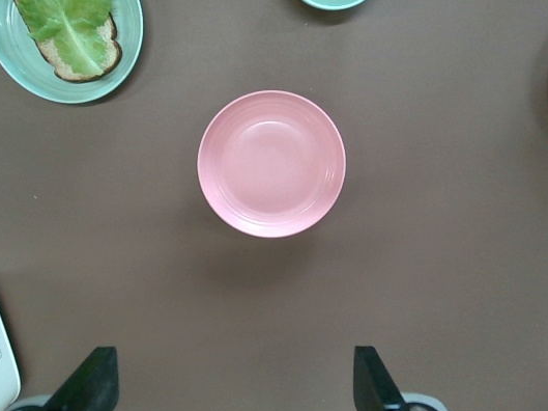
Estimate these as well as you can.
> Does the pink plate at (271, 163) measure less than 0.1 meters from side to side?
No.
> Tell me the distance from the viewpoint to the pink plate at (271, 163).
558 millimeters.
